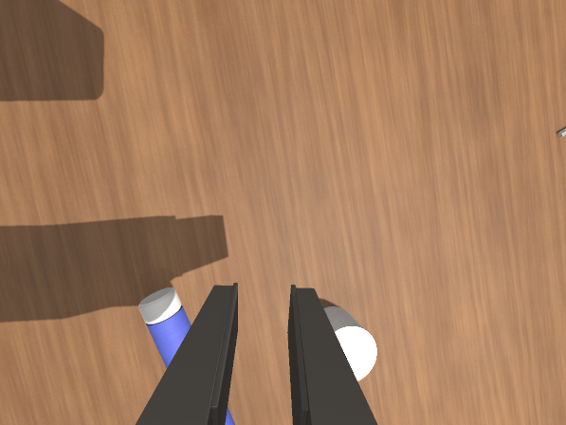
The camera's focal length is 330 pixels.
Could you estimate how far the cylinder located at 353,341 is from the camera?
[A] 5.5 inches
[B] 2.7 inches
[A] 5.5 inches

Could you estimate how far point 130,212 is from the camera?
[A] 1.2 inches
[B] 5.5 inches
[C] 2.6 inches
[B] 5.5 inches

Could you estimate how far point 243,137 is from the camera?
[A] 5.7 inches
[B] 10.5 inches
[A] 5.7 inches

Could you estimate how far point 113,327 is from the camera?
[A] 10.4 inches
[B] 5.6 inches
[B] 5.6 inches

Could you estimate how far point 266,302 is from the camera?
[A] 6.1 inches
[B] 10.3 inches
[A] 6.1 inches

Could you estimate how far point 48,115 is from the camera?
[A] 2.6 inches
[B] 10.0 inches
[C] 5.1 inches
[D] 19.6 inches
[C] 5.1 inches

Quick one: depth of point 402,249?
[A] 2.6 inches
[B] 4.1 inches
[C] 6.5 inches
[D] 10.4 inches
[C] 6.5 inches

Please verify whether the lens is less than 10 inches from point 170,230.
[A] Yes
[B] No
[A] Yes

